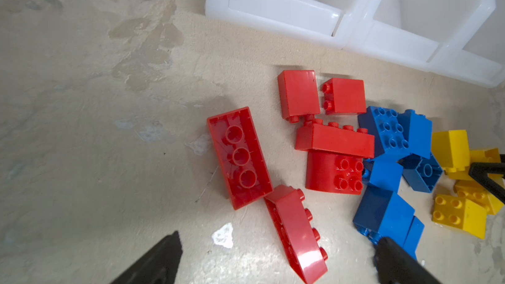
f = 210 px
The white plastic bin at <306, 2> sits 16.0 centimeters from the gripper's fingertips.
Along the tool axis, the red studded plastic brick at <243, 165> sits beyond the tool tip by 6.7 centimeters.
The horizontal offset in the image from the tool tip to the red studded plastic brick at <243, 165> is 2.6 centimeters left.
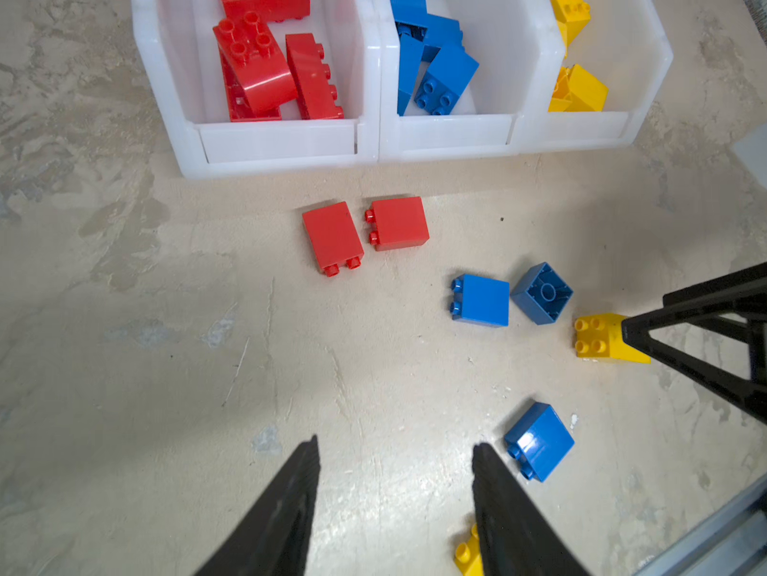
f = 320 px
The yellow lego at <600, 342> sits 21.6 centimeters from the gripper's fingertips.
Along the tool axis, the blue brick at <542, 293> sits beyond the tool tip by 16.2 centimeters.
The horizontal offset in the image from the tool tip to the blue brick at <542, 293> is 11.9 centimeters right.
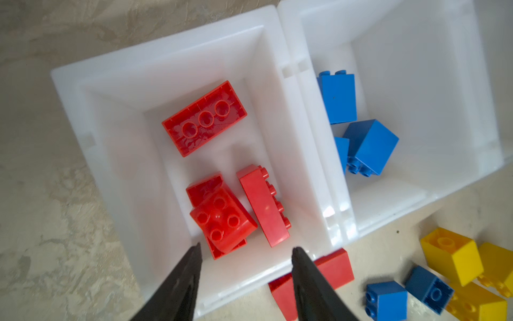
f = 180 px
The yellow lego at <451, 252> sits 24.2 centimeters from the gripper's fingertips.
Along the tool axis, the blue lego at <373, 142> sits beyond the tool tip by 8.8 centimeters.
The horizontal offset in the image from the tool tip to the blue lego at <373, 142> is 11.5 centimeters right.
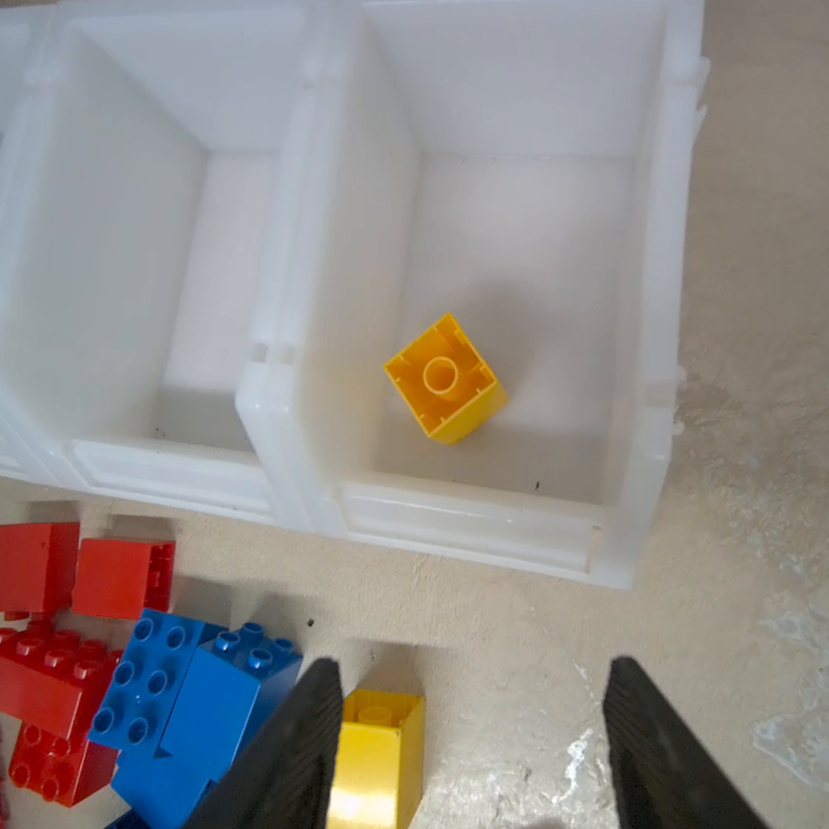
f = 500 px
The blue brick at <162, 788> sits 20.4 centimeters from the gripper's fingertips.
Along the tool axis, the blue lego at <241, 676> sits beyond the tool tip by 7.1 centimeters.
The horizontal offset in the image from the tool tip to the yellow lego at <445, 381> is 0.9 centimeters left.
